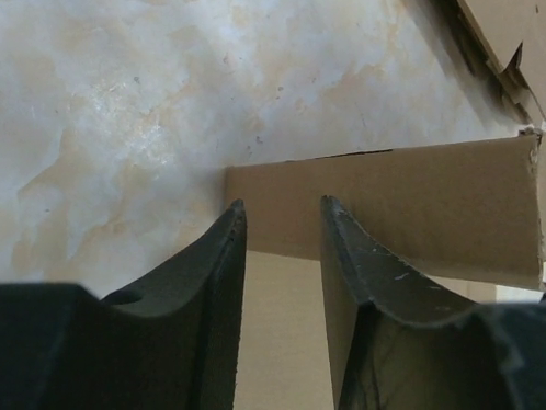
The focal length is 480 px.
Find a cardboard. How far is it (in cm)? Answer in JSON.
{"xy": [489, 207], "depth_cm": 11.3}
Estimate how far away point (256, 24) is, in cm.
22.0
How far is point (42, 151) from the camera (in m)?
0.16
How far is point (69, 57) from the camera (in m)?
0.17
